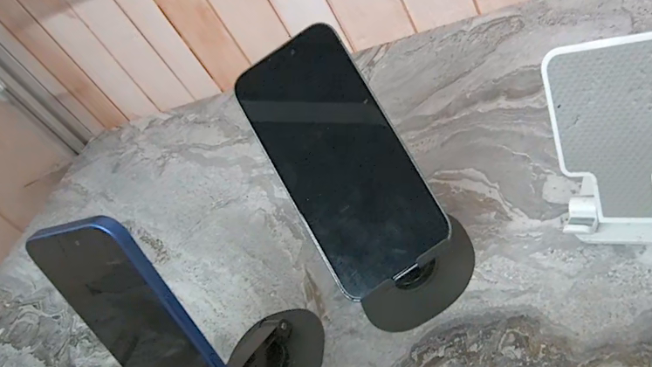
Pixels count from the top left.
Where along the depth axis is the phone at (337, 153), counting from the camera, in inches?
It's 13.2 inches away.
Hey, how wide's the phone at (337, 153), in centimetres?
6.8 centimetres wide.
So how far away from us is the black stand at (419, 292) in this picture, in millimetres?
374 millimetres, roughly.
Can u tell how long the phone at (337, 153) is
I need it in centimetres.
14.4 centimetres, roughly.
